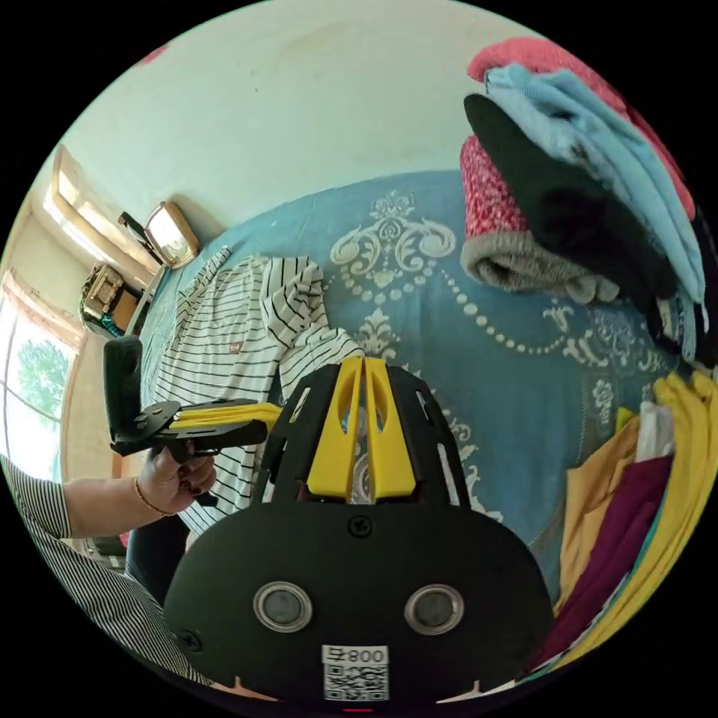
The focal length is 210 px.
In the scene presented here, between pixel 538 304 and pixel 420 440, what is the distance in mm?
314

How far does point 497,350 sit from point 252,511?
29.7 centimetres

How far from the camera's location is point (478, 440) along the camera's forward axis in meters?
0.217

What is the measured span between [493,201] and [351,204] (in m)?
0.386

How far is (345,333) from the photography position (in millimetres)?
312

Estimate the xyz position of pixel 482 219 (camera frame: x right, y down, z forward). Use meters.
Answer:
(0.169, -0.196, 0.216)

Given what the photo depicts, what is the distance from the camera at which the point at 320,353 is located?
1.034 ft

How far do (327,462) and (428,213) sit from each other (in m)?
0.488

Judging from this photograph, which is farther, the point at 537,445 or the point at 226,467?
the point at 226,467

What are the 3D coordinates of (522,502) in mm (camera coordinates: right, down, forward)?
(192, 161, 166)

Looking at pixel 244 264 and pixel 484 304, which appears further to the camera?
pixel 244 264

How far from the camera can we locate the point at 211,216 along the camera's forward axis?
2.282ft

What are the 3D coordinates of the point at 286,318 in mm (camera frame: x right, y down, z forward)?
(-129, -83, 361)

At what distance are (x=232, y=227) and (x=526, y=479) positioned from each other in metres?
1.210

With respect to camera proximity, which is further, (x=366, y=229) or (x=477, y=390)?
(x=366, y=229)

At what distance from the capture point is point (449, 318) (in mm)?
281

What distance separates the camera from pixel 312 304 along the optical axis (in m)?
0.371

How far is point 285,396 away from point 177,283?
108.1cm

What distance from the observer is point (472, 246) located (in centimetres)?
22.5

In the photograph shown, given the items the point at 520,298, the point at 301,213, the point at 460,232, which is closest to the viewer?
the point at 520,298

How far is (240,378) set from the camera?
1.245 feet

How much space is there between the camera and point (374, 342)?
0.309m

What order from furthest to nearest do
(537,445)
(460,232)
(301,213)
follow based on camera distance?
(301,213), (460,232), (537,445)
